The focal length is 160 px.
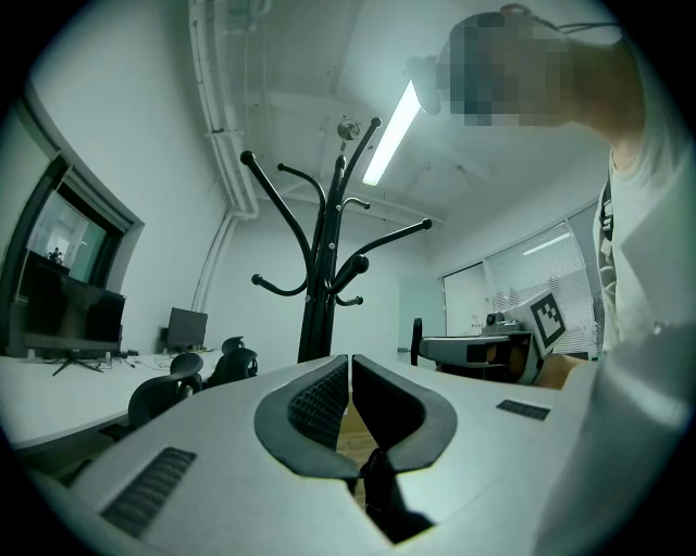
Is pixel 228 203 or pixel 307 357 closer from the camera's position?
pixel 307 357

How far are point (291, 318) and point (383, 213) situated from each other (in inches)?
98.88

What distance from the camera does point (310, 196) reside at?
2739 mm

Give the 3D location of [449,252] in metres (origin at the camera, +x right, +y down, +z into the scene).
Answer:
(1.961, -0.461, 2.861)

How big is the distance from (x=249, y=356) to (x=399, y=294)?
2.513 metres

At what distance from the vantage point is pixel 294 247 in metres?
2.533

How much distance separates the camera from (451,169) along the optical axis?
2.090 m

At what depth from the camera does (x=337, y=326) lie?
2.409 meters

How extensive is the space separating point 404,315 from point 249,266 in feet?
8.714

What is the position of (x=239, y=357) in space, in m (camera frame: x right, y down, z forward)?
(-0.736, 0.557, 0.928)

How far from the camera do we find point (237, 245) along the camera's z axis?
2277 millimetres

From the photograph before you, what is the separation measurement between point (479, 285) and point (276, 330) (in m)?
3.177

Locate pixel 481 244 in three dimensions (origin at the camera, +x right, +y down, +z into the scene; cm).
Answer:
(215.7, -51.0, 221.1)

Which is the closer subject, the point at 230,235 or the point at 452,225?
the point at 230,235

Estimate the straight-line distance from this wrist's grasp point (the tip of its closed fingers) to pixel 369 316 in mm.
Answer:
2580

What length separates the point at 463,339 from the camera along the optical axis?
14.8 centimetres

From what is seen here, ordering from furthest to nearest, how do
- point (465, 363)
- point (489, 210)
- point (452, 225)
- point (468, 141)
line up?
point (452, 225), point (489, 210), point (468, 141), point (465, 363)

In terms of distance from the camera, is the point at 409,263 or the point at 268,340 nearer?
the point at 268,340

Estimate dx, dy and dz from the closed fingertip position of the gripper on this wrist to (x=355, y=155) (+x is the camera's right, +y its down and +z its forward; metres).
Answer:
(0.007, -0.323, 0.207)

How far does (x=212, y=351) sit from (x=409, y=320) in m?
3.096

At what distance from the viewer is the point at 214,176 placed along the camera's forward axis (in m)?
1.551

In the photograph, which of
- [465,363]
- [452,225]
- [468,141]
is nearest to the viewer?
[465,363]

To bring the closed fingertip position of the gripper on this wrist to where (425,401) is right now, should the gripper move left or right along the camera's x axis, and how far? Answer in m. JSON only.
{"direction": "right", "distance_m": 0.021}

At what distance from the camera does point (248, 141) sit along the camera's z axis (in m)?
1.790

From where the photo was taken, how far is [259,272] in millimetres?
2282

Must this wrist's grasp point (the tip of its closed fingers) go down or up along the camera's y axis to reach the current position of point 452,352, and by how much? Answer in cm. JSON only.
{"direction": "down", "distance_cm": 2.8}

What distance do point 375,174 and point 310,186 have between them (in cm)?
145.7
